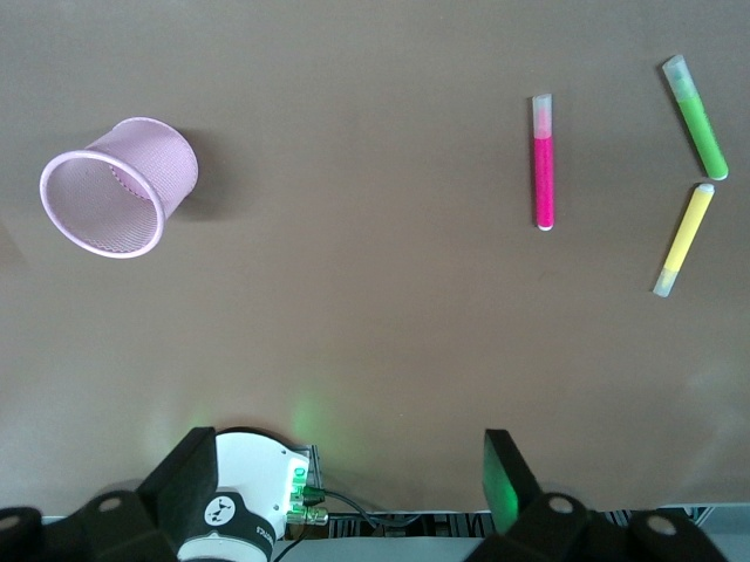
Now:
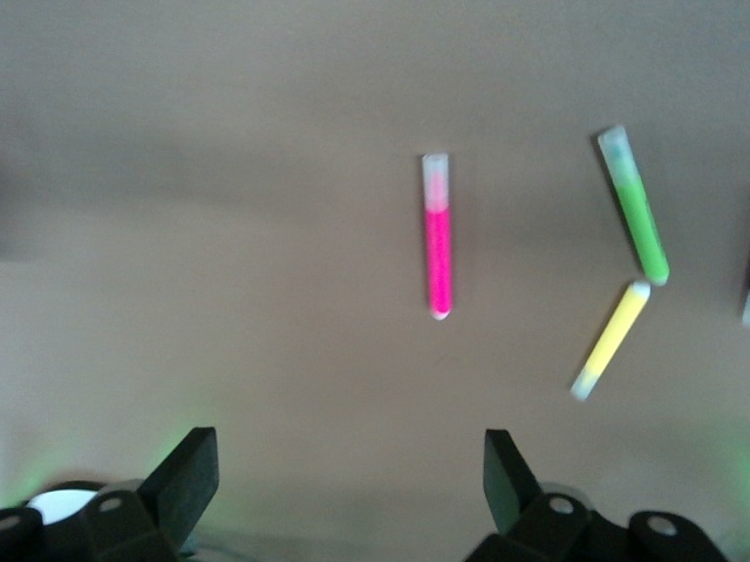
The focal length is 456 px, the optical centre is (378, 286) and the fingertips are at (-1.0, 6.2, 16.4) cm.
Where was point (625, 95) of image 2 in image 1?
[681, 31]
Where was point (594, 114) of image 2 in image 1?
[658, 48]
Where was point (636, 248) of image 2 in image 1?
[699, 154]
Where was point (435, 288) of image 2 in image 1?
[541, 206]
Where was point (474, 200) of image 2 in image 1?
[569, 128]
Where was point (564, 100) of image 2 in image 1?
[635, 41]
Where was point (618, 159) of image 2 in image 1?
[679, 80]
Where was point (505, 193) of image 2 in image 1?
[593, 120]
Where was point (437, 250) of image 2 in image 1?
[542, 172]
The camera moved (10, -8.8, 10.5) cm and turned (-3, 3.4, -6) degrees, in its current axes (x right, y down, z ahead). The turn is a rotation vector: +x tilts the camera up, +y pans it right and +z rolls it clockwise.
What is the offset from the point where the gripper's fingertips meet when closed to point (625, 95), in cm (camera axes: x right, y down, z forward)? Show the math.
In image 1: (681, 31)
Lens distortion: small
With the camera's turn undone = (681, 31) rotated by (3, -3.4, 6) degrees = (677, 41)
Shift in y = 41 − 95 = -54 px
Pixels from centre = 41 − 286 = -245 px
Depth = (focal length × move down − pixels from centre × move ahead) ÷ shift = (456 × (-8.8) − (-245) × 10.5) ÷ (-54) = (-4012.8 − (-2572.5)) ÷ (-54) = -1440.3 ÷ (-54) = 26.7 cm
Right of the camera ≈ 14.6 cm
Down from the camera ≈ -11.3 cm
Offset = (right, down, depth) − fingertips = (14.6, -11.3, 26.7) − (-1.0, 6.2, 16.4) = (15.6, -17.5, 10.3) cm
Would closing now pinch that exact spot? no
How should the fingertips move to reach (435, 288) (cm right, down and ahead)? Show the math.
In image 1: (541, 206)
Lens distortion: small
With the camera's turn undone = (541, 206) rotated by (3, -3.4, 6) degrees = (521, 199)
Shift in y = 199 − 288 = -89 px
Pixels from centre = 199 − 286 = -87 px
Depth = (focal length × move down − pixels from centre × move ahead) ÷ shift = (456 × (-8.8) − (-87) × 10.5) ÷ (-89) = (-4012.8 − (-913.5)) ÷ (-89) = -3099.3 ÷ (-89) = 34.8 cm
Right of the camera = (x − centre x) × depth ÷ focal length = (435 − 378) × 34.8 ÷ 456 = 4.3 cm
Down from the camera = (y − centre y) × depth ÷ focal length = (288 − 286) × 34.8 ÷ 456 = 0.2 cm
Offset = (right, down, depth) − fingertips = (4.3, 0.2, 34.8) − (-1.0, 6.2, 16.4) = (5.3, -6.0, 18.4) cm
Would closing now pinch that exact spot? no
